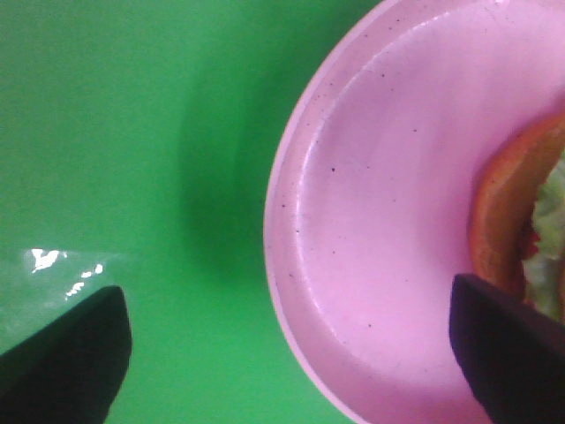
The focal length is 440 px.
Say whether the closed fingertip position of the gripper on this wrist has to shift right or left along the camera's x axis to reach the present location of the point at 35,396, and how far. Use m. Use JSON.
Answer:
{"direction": "left", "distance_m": 0.045}

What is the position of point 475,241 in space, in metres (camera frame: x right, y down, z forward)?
(0.084, 0.020, 0.193)

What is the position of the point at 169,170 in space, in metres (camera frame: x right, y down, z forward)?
(-0.046, -0.011, 0.181)

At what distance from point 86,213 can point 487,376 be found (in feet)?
0.494

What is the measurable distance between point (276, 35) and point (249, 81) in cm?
2.1

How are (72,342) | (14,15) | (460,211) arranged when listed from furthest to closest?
(460,211) > (14,15) > (72,342)

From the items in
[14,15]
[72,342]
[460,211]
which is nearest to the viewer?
[72,342]

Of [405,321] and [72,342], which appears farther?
[405,321]

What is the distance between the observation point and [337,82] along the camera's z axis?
169 millimetres

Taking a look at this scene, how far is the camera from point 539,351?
0.286ft

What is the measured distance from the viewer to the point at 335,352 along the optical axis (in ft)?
0.618

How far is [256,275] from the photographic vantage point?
0.637 feet

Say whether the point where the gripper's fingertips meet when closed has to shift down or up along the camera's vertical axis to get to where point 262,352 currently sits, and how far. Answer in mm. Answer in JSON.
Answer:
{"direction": "down", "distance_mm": 39}

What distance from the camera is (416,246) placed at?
0.630 feet

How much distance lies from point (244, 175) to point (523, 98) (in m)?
0.123

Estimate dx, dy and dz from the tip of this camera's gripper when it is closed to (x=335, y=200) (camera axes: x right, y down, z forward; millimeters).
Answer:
(21, -29, 61)

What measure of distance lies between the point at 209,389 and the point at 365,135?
0.428ft

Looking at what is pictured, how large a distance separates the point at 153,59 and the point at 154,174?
45mm

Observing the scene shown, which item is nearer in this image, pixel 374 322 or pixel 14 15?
pixel 14 15

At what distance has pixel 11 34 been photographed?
0.527ft

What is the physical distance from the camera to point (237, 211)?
0.619ft

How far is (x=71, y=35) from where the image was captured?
164 millimetres

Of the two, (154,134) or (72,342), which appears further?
(154,134)

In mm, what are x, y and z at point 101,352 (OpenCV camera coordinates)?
(-45, 39, 111)

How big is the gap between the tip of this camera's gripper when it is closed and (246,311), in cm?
7.9

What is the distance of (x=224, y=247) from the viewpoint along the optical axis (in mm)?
190

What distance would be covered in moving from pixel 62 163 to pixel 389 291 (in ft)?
0.474
